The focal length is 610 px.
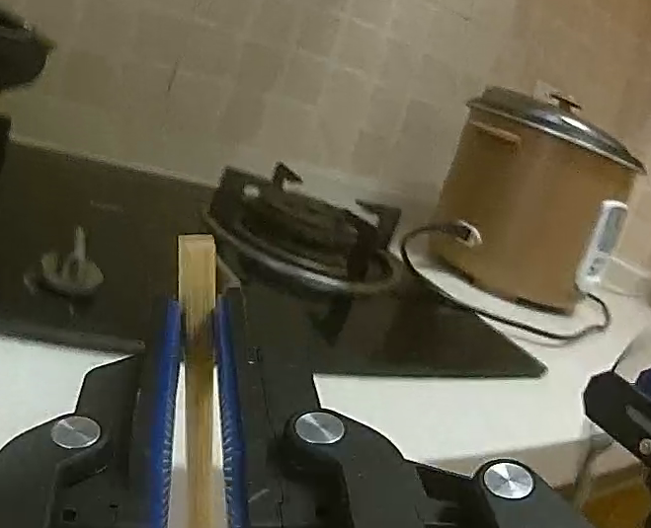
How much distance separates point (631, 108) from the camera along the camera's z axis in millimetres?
1216

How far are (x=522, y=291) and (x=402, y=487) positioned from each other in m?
0.727

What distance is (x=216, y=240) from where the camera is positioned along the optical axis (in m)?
0.558

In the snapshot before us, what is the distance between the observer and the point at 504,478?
77 mm

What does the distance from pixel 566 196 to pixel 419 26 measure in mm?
382

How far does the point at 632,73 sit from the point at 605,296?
0.542 m

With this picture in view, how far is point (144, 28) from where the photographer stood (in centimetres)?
72.1

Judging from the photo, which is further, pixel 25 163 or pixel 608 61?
pixel 608 61

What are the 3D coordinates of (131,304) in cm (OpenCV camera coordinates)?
(-12.4, 2.8, 38.1)

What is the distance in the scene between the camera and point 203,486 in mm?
126

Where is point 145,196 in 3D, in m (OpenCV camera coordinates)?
(-0.186, -0.068, 0.610)

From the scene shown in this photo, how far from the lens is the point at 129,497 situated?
71 millimetres

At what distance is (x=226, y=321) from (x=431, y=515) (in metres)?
0.057

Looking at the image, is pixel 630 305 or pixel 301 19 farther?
pixel 630 305

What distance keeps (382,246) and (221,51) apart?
0.348 meters

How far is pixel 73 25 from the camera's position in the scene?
2.216ft

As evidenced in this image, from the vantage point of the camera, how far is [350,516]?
0.227 ft

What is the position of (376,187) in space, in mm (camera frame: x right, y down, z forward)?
(85, -123, 988)

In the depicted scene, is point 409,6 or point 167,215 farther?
point 409,6

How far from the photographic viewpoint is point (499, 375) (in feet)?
1.636

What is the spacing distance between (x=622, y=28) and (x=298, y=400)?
1.347m

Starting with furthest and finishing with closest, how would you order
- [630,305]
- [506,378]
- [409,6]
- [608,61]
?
1. [608,61]
2. [630,305]
3. [409,6]
4. [506,378]

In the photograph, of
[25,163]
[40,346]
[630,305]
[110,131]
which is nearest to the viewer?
[40,346]
